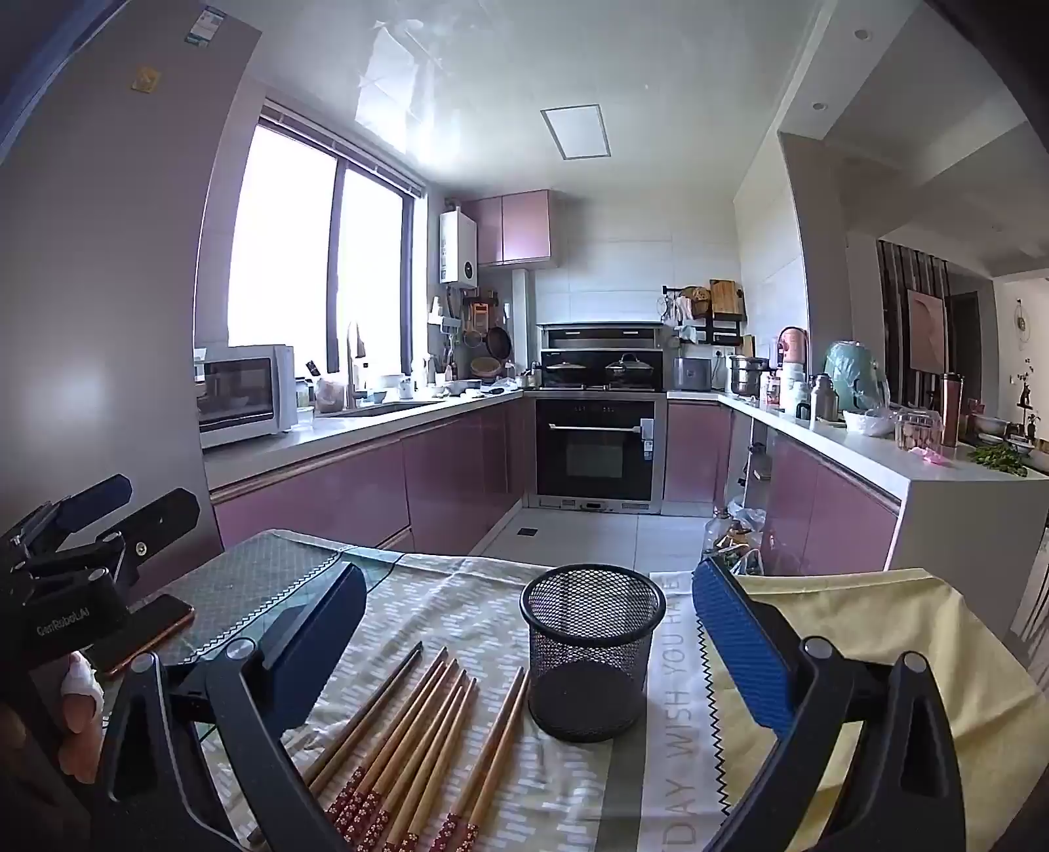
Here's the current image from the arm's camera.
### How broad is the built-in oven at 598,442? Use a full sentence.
The built-in oven at 598,442 has a width of 82.6 centimeters.

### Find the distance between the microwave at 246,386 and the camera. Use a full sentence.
The estimated depth of the microwave at 246,386 from the camera is 85.2 centimeters.

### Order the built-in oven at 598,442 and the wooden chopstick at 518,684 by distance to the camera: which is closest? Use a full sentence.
Of the built-in oven at 598,442 and the wooden chopstick at 518,684, the camera is closer to the wooden chopstick.

